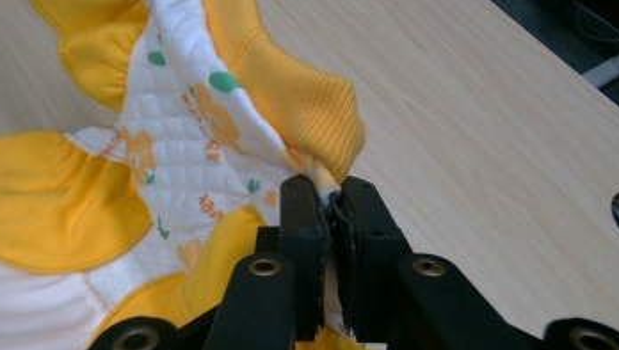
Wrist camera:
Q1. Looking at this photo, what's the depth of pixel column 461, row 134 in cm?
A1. 30.1cm

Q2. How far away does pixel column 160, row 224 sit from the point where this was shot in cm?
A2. 17.1cm

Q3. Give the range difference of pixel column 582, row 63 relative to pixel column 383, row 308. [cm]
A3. 131.3cm

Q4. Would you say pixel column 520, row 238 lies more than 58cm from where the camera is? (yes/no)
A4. no

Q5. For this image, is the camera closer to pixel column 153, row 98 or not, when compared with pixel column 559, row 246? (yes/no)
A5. yes

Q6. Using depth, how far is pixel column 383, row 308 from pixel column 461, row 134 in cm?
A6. 25.3cm

